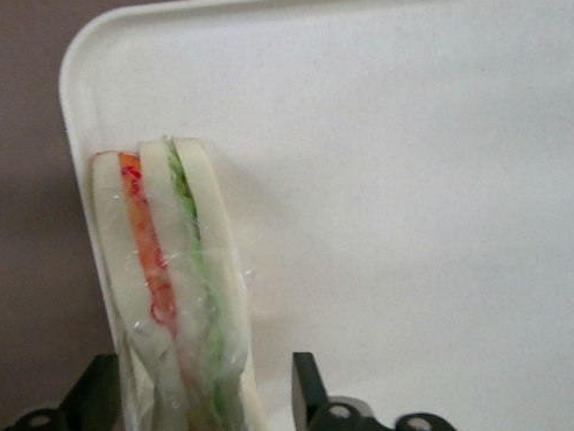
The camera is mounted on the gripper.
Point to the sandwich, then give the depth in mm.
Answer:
(177, 317), 140 millimetres
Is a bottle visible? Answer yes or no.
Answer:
No
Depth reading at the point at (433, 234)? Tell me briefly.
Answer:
Depth: 226 millimetres.
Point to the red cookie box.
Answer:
I can't see the red cookie box here.
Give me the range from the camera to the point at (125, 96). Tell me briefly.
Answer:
The camera is 195 millimetres from the point at (125, 96).
